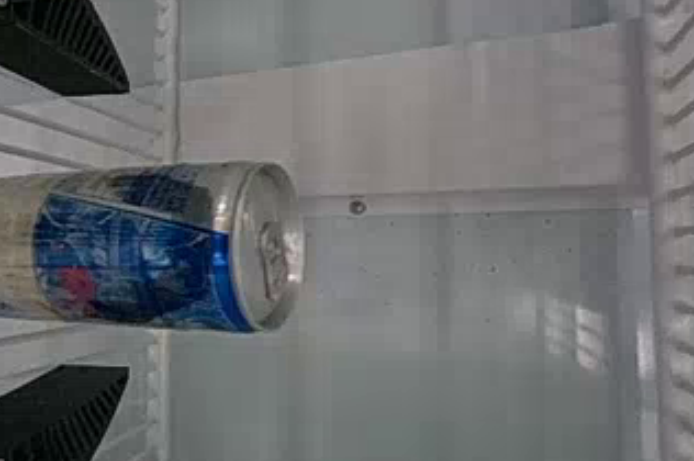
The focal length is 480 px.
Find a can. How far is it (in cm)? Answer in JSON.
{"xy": [157, 246], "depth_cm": 12.9}
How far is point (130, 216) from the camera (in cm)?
13.4
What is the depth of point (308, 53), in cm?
31.8
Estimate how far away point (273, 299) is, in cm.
14.4
